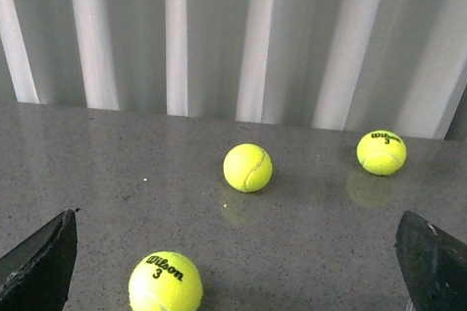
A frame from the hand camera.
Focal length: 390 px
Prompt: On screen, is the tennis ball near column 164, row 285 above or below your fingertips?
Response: The tennis ball near column 164, row 285 appears below the fingertips in the picture.

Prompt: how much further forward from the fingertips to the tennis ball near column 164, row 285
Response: About 15.7 cm, forward only.

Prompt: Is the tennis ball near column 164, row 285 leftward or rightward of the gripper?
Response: It's left for the tennis ball near column 164, row 285.

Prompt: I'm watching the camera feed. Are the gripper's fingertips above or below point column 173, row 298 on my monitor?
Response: The gripper's fingertips appear above point column 173, row 298 in the photo.

